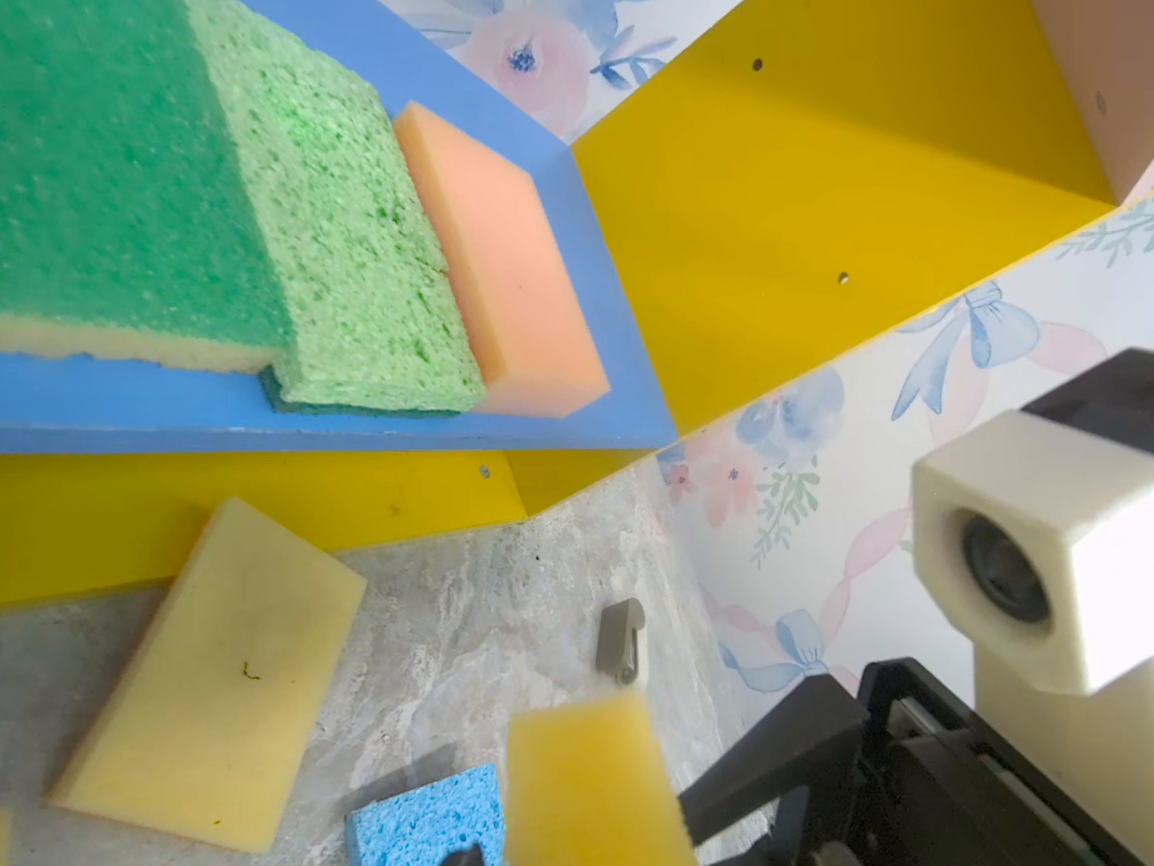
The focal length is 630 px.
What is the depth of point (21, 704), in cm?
21.4
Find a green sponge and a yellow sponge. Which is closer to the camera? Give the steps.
Green sponge: at (378, 348), depth ≈ 18.3 cm
Yellow sponge: at (185, 764), depth ≈ 22.8 cm
Compare the depths: 18.3 < 22.8
Closer: green sponge
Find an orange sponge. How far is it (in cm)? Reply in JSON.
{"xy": [479, 195], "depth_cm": 24.0}
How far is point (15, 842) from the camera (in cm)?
20.2
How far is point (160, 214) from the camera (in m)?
0.140
